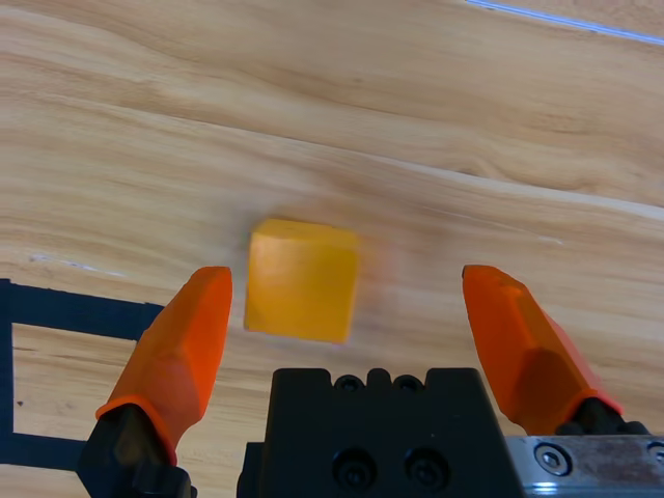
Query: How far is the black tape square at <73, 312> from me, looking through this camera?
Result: The camera is 19.4 centimeters from the black tape square at <73, 312>.
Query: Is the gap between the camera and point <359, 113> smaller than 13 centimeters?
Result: No
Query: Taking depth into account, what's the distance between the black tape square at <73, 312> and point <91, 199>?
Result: Around 5.7 centimeters.
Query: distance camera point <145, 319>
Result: 19.5 centimeters.
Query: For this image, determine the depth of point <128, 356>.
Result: It's about 19.9 centimeters away.
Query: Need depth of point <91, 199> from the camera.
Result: Roughly 18.0 centimeters from the viewpoint.
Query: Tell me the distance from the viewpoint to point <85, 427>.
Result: Looks like 20.9 centimeters.
